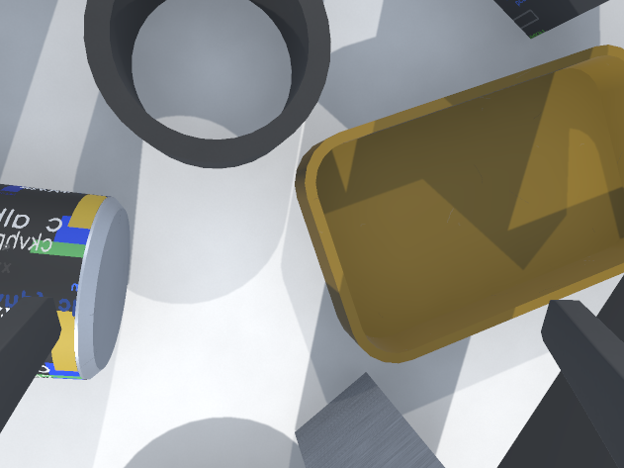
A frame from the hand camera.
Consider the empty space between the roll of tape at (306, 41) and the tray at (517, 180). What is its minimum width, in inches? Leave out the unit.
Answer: 0.5
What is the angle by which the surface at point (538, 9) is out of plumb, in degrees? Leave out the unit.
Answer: 0
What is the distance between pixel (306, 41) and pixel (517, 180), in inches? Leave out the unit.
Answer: 5.5
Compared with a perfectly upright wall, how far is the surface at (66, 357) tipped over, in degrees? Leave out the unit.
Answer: 58
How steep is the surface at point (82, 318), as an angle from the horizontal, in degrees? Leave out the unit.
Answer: 44
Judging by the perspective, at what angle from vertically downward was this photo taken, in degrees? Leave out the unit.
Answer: 12
